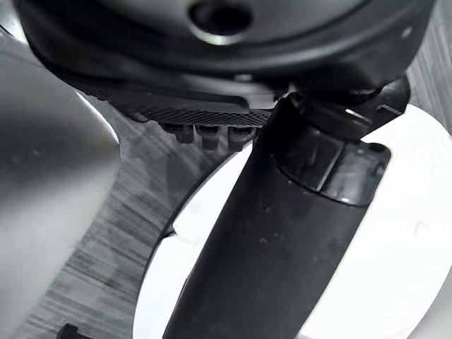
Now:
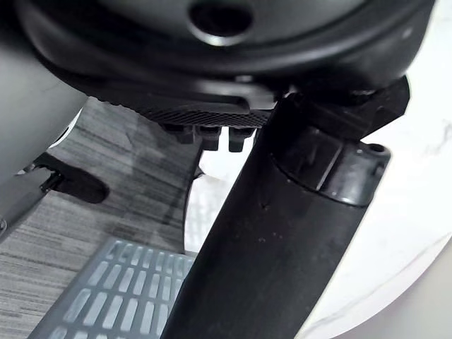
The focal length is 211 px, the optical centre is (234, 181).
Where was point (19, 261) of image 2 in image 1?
out of view
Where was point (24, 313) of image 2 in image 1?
out of view
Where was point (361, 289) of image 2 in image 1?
out of view
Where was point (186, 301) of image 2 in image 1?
on the gripper
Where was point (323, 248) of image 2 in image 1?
on the gripper
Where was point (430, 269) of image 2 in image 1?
out of view
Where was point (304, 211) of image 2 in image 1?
on the gripper
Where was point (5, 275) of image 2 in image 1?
out of view
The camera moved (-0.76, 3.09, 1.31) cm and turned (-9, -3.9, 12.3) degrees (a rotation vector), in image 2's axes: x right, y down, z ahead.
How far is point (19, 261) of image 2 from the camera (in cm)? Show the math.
Same point in image 1: out of view, so can't triangulate
Depth: about 59.0 cm
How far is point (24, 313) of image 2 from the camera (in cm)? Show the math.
Same point in image 1: out of view, so can't triangulate
Depth: about 65.3 cm
